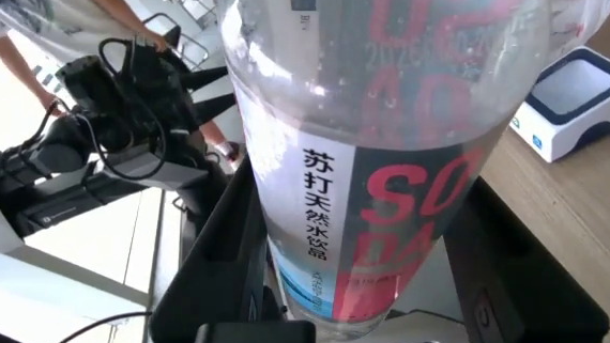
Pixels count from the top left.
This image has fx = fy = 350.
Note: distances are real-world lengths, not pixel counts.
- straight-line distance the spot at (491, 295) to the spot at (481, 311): 0.8 cm
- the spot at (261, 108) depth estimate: 6.1 cm
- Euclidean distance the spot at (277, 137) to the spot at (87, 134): 48.8 cm
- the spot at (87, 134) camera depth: 46.3 cm
